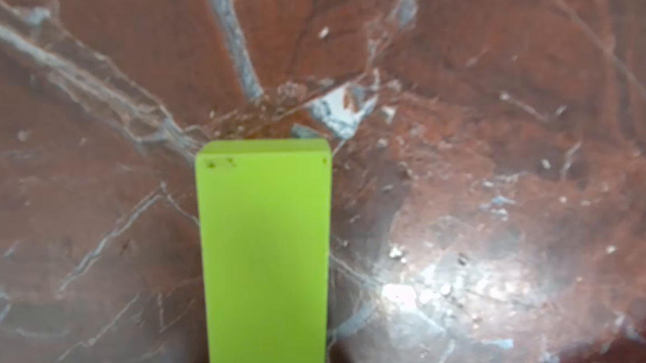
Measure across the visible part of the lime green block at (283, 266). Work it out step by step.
Physical size ≈ 2.4 cm
Edge pixels: (203, 268), (327, 266)
Size in pixels = √((327 - 203)² + (268 - 266)²) = 124 px
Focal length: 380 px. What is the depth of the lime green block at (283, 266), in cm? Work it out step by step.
Distance = focal length × physical size / size in pixels = 380 × 2.4 / 124 = 7.4 cm
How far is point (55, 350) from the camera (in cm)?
9.3
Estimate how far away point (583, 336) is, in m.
0.092
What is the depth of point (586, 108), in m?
0.077
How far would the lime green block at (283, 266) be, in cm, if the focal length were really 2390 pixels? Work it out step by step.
Distance = focal length × physical size / size in pixels = 2390 × 2.4 / 124 = 46.3 cm
